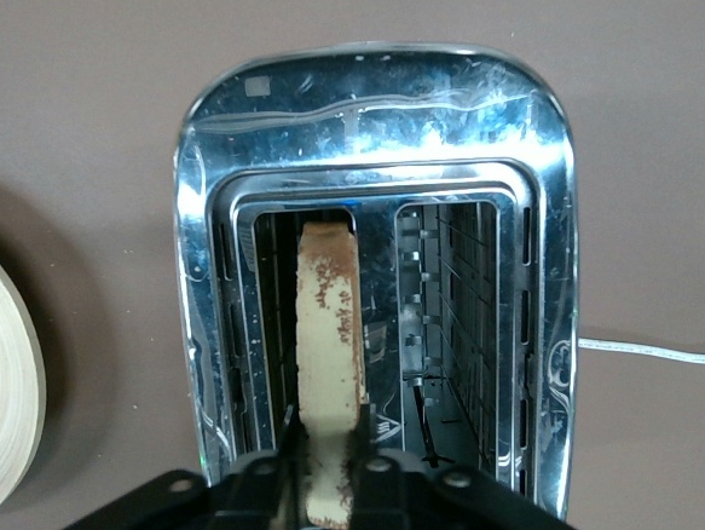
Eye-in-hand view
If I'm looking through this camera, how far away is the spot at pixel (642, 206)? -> 0.339 m
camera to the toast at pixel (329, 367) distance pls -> 0.143 m
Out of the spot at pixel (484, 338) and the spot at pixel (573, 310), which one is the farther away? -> The spot at pixel (484, 338)
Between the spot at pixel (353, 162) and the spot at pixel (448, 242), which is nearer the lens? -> The spot at pixel (353, 162)
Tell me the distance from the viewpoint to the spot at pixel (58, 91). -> 0.338 m
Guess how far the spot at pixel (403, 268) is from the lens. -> 0.298 m
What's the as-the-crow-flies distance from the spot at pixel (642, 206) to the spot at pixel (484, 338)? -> 0.219 m
